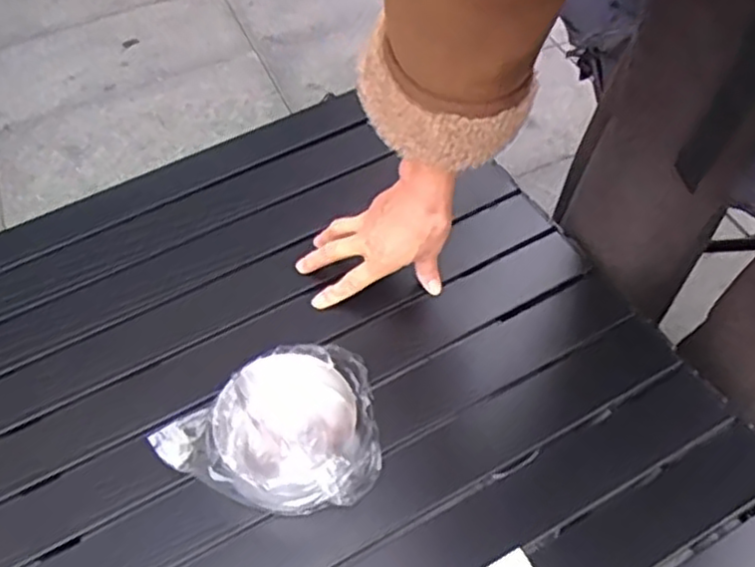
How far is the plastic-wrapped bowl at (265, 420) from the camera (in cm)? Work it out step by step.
Opposite edges: (147, 437), (378, 437)
True span ≈ 18.7 cm
Apparent span = 378 - 147 = 231 px
Focal length ≈ 720 px
Depth = focal length · true span / apparent span = 720 · 18.7 / 231 = 58.3 cm
